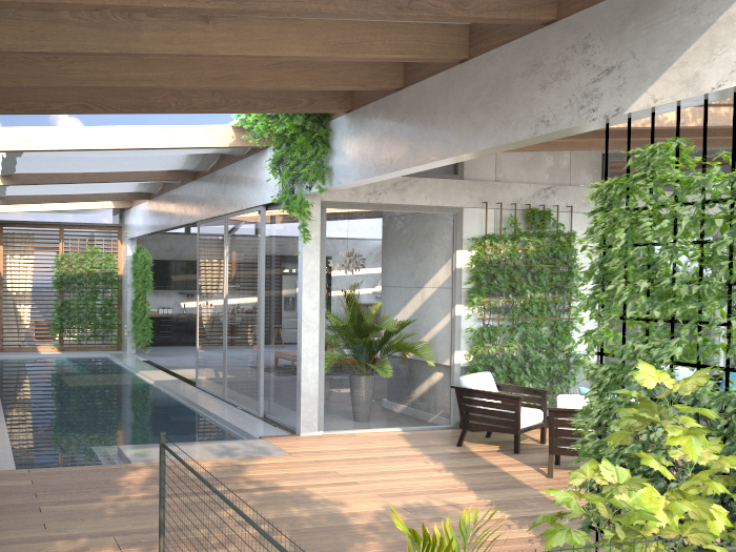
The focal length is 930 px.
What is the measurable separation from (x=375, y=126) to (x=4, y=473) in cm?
456

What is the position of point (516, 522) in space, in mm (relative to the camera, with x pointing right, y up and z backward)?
(1087, -1802, -6828)

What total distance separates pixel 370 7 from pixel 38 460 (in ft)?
19.5

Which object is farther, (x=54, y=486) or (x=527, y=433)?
(x=527, y=433)

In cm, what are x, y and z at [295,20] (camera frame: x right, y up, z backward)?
(-51, 178, -656)

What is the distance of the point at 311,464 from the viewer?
28.9ft

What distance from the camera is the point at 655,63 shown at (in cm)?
519

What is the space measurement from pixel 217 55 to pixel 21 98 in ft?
8.42

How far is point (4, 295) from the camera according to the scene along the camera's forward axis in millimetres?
21804

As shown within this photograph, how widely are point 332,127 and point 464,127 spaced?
9.08 feet

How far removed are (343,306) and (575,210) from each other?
10.9 ft

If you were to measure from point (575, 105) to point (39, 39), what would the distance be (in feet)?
11.1

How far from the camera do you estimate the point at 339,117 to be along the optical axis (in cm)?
946

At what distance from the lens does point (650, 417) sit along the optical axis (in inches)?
121

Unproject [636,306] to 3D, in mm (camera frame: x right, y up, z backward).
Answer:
(1529, -177, -5419)

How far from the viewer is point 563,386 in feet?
38.2

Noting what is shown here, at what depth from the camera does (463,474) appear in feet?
27.8

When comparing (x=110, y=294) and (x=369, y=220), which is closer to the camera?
(x=369, y=220)

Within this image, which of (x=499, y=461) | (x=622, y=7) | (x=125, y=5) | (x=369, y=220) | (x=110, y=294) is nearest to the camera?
(x=125, y=5)

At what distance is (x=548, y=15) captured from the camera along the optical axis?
6046 millimetres

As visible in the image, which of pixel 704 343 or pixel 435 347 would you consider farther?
pixel 435 347

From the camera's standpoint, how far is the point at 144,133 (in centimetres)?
1101

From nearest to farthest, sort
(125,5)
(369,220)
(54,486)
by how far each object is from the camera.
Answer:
(125,5) < (54,486) < (369,220)
